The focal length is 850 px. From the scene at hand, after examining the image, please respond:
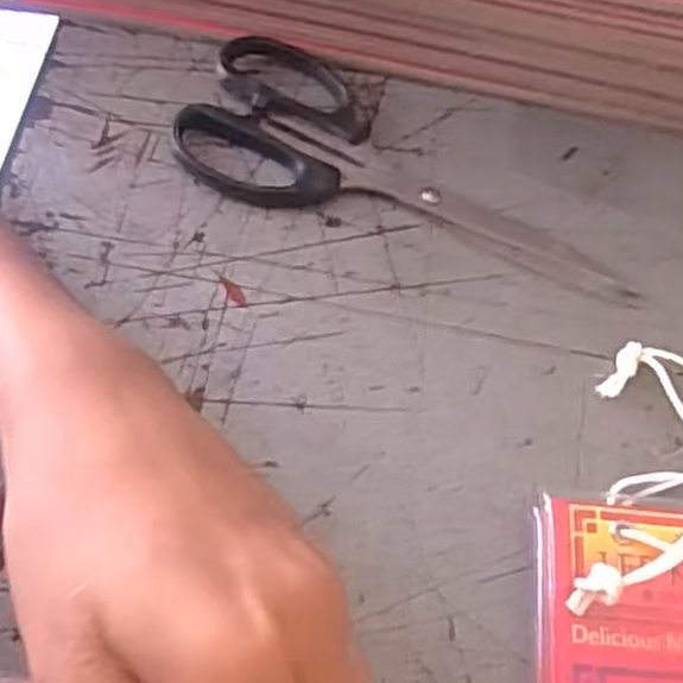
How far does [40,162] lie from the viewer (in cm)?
33.6

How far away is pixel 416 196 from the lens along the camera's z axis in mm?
349

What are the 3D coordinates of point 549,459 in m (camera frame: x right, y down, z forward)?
(0.076, 0.043, 0.313)

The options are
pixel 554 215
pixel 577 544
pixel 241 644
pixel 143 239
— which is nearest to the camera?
pixel 241 644

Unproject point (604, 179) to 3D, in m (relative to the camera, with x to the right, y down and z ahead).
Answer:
(0.115, -0.071, 0.374)

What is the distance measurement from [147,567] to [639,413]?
220 millimetres

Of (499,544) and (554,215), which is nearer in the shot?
(499,544)

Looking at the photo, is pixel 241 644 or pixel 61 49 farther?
pixel 61 49

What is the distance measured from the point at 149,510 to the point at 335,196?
7.58 inches

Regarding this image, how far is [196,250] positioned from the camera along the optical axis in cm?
32.8

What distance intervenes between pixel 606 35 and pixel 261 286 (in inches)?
6.88

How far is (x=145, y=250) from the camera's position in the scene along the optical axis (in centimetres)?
32.5

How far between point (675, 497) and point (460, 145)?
0.17 metres

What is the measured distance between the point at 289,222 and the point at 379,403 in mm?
83

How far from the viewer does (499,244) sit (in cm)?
34.8

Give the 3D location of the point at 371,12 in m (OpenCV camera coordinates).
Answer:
(0.012, -0.137, 0.354)

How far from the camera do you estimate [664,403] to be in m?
0.33

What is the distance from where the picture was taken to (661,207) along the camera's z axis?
1.221ft

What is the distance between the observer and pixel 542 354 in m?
0.33

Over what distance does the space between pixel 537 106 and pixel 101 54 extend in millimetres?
194

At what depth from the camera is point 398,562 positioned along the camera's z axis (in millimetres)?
290

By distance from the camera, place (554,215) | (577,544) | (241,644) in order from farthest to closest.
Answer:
(554,215), (577,544), (241,644)

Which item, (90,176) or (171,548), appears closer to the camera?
(171,548)
